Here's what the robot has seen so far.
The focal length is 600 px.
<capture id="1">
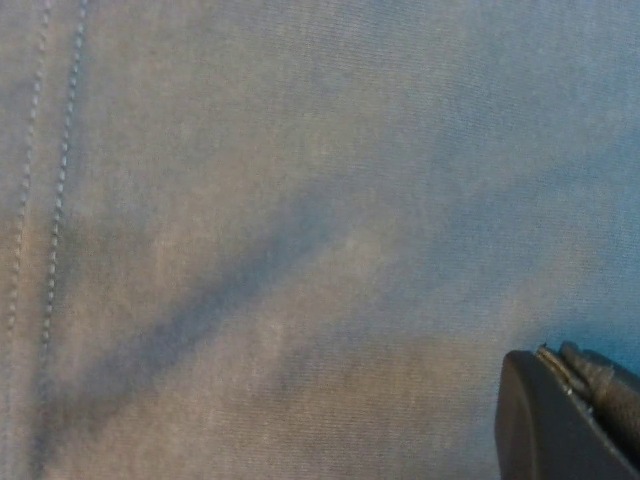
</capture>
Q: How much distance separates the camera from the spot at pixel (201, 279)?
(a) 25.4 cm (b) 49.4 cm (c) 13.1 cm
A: c
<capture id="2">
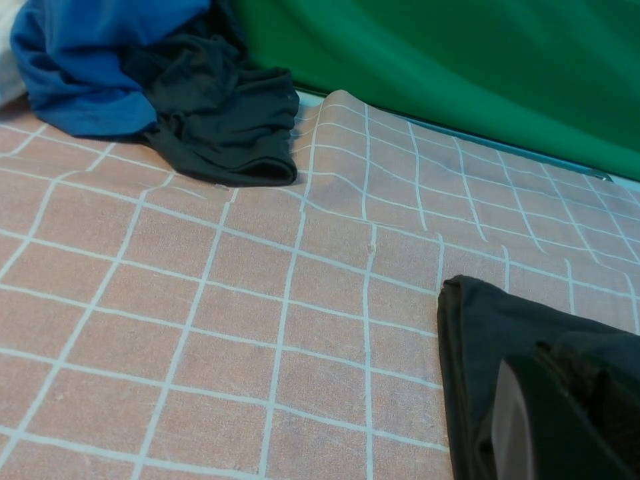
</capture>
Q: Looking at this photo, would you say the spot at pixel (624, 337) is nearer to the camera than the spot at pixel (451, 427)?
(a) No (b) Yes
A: a
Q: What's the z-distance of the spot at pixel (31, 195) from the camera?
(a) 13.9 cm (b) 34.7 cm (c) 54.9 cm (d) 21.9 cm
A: b
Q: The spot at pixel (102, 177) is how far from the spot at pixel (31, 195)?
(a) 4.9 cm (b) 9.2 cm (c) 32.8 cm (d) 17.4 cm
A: a
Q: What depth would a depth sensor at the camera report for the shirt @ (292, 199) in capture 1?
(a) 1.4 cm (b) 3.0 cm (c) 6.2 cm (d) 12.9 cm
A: d
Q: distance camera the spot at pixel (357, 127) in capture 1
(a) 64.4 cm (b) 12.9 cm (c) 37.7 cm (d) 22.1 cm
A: b
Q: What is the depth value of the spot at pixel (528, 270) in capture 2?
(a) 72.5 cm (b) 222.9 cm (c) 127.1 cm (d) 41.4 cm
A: d
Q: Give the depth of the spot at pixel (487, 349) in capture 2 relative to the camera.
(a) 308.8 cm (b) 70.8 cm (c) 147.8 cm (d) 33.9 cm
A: d
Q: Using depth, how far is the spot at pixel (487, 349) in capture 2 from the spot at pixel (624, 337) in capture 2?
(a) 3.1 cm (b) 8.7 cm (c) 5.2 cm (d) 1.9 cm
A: b
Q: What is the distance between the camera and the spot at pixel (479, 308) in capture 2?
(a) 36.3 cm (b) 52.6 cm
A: a
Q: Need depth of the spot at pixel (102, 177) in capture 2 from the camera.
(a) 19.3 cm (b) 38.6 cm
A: b
